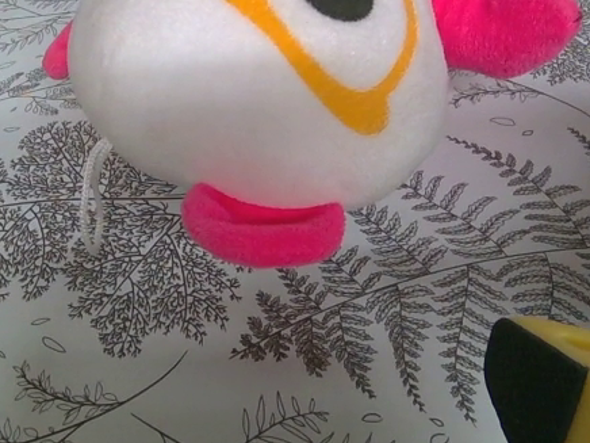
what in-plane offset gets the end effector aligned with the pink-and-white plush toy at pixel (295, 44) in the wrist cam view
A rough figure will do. Right by 16 mm; up by 41 mm
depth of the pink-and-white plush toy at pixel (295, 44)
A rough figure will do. Around 124 mm
